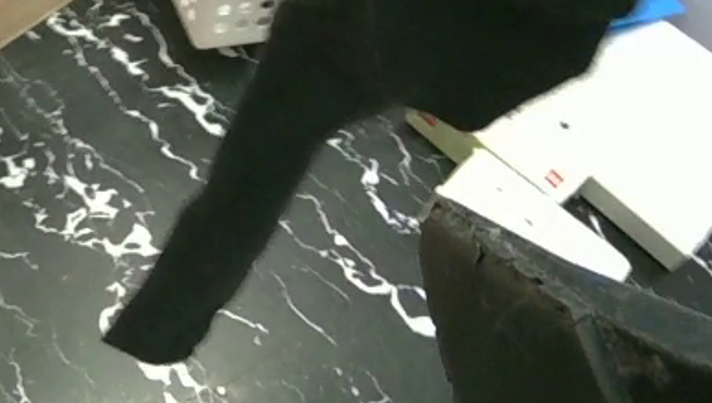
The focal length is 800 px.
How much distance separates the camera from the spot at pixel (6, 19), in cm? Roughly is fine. 48 centimetres from the camera.
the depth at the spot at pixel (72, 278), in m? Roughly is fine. Estimated at 0.42 metres.
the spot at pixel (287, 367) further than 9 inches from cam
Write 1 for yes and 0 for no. 1
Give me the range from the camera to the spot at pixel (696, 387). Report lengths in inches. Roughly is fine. Around 3 inches.
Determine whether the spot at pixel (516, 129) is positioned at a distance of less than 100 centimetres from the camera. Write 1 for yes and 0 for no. 1
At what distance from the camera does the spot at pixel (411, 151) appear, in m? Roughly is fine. 0.56 metres, roughly.
